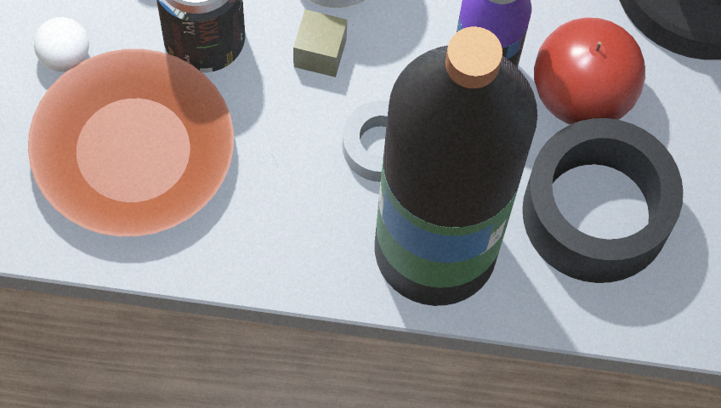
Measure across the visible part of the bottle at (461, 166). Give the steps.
Actual size ≈ 8.7 cm
Endpoints: (382, 158), (521, 173)
Size in the image = √((521 - 382)² + (173 - 158)²) = 140 px
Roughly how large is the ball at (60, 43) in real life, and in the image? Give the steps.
Actual size ≈ 3.9 cm
Endpoints: (37, 57), (84, 29)
Size in the image = √((84 - 37)² + (57 - 29)²) = 55 px
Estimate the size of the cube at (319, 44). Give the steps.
Actual size ≈ 4.4 cm
Endpoints: (312, 71), (327, 14)
Size in the image = √((327 - 312)² + (71 - 14)²) = 59 px
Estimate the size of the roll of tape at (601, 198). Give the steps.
Actual size ≈ 11.6 cm
Endpoints: (564, 274), (638, 126)
Size in the image = √((638 - 564)² + (274 - 126)²) = 165 px
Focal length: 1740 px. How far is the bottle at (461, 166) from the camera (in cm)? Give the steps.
Distance from the camera = focal length × actual size / size in the image = 1740 × 8.7 / 140 = 108.1 cm
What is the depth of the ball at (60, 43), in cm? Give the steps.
Distance from the camera = focal length × actual size / size in the image = 1740 × 3.9 / 55 = 123.4 cm
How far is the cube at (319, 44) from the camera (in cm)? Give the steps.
Distance from the camera = focal length × actual size / size in the image = 1740 × 4.4 / 59 = 129.8 cm
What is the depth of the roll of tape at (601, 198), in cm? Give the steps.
Distance from the camera = focal length × actual size / size in the image = 1740 × 11.6 / 165 = 122.3 cm
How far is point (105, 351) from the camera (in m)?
1.842
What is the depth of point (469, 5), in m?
1.185
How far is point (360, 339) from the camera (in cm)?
185.5
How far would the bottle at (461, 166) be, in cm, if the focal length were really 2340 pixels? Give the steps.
Distance from the camera = focal length × actual size / size in the image = 2340 × 8.7 / 140 = 145.4 cm
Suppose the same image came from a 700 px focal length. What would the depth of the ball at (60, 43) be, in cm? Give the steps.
Distance from the camera = focal length × actual size / size in the image = 700 × 3.9 / 55 = 49.6 cm
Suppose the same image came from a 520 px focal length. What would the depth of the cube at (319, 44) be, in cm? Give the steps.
Distance from the camera = focal length × actual size / size in the image = 520 × 4.4 / 59 = 38.8 cm
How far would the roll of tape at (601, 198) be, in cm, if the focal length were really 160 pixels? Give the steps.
Distance from the camera = focal length × actual size / size in the image = 160 × 11.6 / 165 = 11.2 cm
